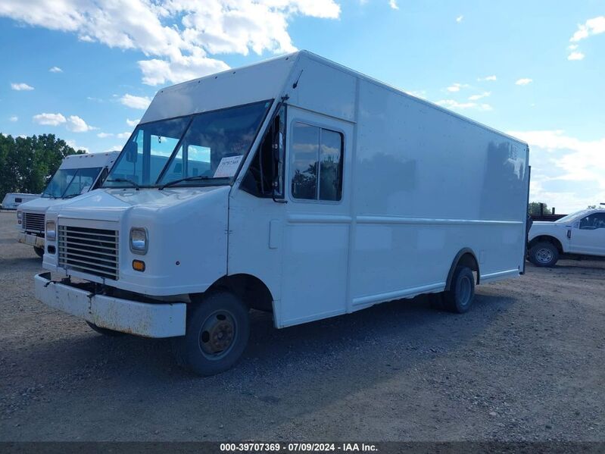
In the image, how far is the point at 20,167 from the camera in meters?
71.4

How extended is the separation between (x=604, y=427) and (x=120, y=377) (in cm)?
445

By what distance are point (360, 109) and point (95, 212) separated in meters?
3.28

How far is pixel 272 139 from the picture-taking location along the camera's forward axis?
468cm

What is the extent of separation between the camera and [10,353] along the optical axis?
5.19 metres

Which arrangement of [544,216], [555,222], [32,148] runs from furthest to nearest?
[32,148], [544,216], [555,222]

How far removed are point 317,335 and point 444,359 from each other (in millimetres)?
1685

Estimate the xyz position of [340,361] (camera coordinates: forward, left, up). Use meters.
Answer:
(5.43, -0.43, -1.55)

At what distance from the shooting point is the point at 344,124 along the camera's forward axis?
564cm

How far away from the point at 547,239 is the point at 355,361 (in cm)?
1372

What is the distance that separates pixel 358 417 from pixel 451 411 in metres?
0.90

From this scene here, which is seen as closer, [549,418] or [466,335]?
[549,418]

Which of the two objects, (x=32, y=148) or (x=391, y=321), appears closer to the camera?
(x=391, y=321)

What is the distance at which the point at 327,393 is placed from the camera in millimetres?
4508

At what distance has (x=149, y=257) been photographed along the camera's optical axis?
157 inches

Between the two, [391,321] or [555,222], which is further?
[555,222]

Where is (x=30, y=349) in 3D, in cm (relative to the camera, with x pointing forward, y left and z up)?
(538, 309, -139)

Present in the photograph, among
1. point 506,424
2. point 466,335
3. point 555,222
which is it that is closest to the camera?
point 506,424

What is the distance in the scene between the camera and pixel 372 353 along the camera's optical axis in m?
5.79

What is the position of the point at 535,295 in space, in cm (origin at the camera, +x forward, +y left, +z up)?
(1043, -514, -152)

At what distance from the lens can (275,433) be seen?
3.69 metres

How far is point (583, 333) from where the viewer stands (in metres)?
7.30

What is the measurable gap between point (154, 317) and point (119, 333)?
2.10 m
